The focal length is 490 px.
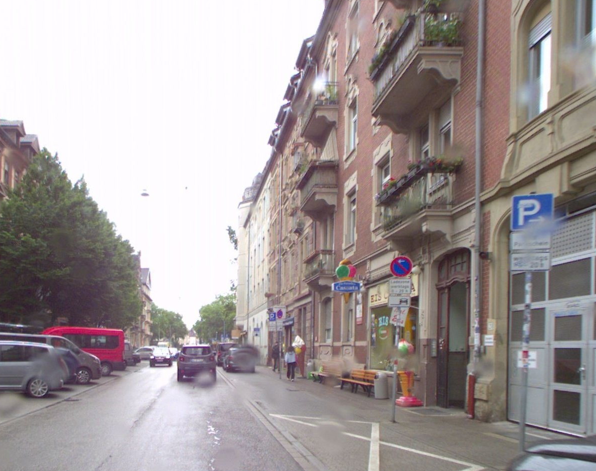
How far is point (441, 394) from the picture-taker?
12.3 m

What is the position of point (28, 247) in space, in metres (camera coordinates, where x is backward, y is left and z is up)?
(-24.39, 14.44, -0.35)

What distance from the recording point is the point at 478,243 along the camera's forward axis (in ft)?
36.2

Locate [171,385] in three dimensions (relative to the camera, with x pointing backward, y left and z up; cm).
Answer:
(-1792, 486, -568)

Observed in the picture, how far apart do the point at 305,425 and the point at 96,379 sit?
498 inches

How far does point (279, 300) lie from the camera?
112ft

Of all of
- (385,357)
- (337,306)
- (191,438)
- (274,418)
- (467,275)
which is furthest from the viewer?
(337,306)

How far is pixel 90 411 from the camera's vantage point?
1045 cm

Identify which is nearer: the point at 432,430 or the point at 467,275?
the point at 432,430

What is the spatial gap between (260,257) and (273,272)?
8507 millimetres

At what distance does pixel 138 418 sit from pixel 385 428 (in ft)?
16.3

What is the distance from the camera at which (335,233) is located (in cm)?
2185

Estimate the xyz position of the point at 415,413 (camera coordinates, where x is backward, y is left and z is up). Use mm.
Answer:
(-10726, -2511, -3770)

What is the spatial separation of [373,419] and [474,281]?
3488 mm

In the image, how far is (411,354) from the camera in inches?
568

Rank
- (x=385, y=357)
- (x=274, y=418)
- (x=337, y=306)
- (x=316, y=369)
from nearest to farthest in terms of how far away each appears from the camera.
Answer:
1. (x=274, y=418)
2. (x=385, y=357)
3. (x=337, y=306)
4. (x=316, y=369)

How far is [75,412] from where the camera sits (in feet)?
32.8

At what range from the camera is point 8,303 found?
26.8 m

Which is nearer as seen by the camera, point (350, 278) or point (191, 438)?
point (191, 438)

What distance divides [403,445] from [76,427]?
5.72m

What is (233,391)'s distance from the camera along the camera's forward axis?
612 inches

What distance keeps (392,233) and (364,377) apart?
519 cm

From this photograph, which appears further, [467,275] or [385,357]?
[385,357]
